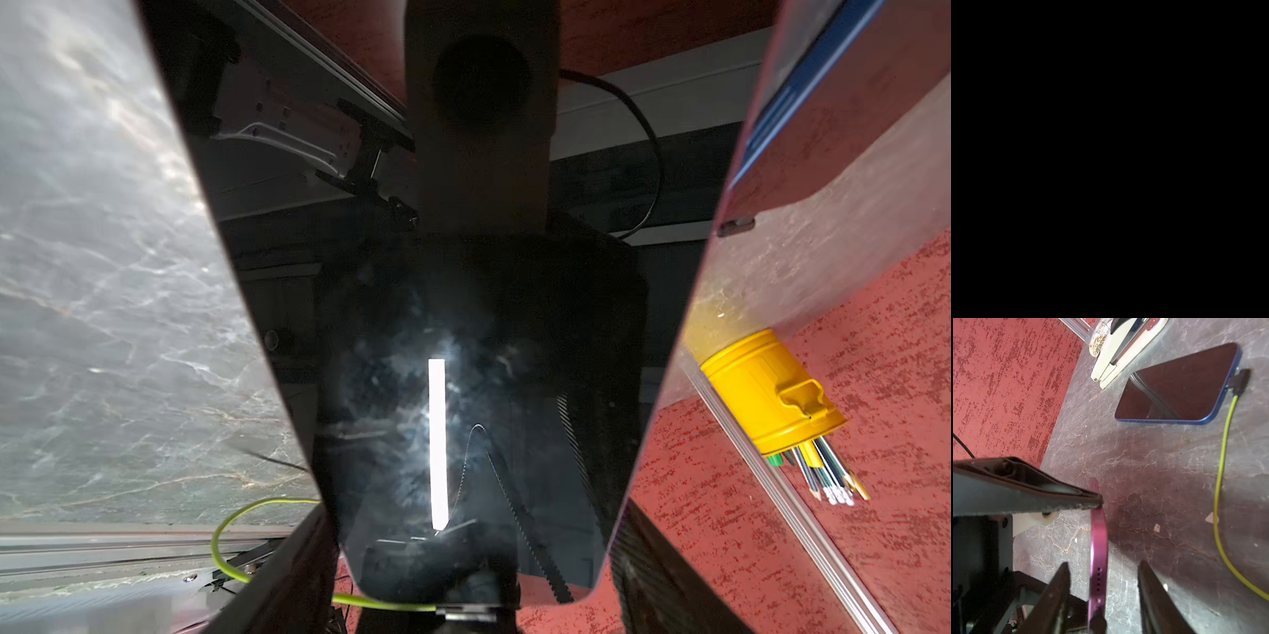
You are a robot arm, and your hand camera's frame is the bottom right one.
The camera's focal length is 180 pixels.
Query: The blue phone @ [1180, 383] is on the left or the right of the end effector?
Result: Right.
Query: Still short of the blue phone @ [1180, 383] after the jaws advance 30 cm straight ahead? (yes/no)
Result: No.
